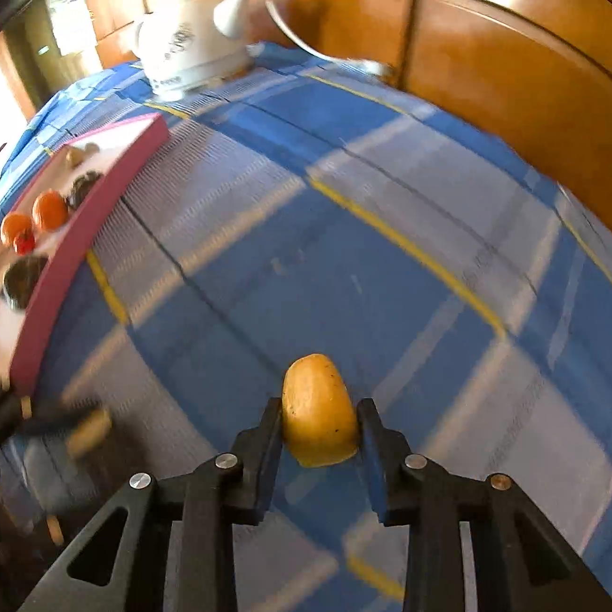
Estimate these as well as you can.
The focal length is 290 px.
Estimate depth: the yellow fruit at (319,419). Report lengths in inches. 4 inches
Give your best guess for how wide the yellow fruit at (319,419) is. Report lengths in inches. 1 inch
